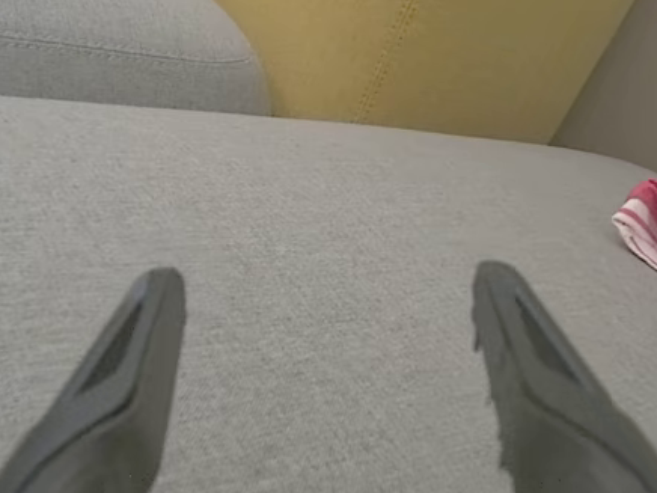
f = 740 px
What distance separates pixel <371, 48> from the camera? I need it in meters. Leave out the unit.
0.601
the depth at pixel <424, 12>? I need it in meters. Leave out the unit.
0.581
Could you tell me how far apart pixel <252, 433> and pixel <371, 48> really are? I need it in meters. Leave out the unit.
0.469
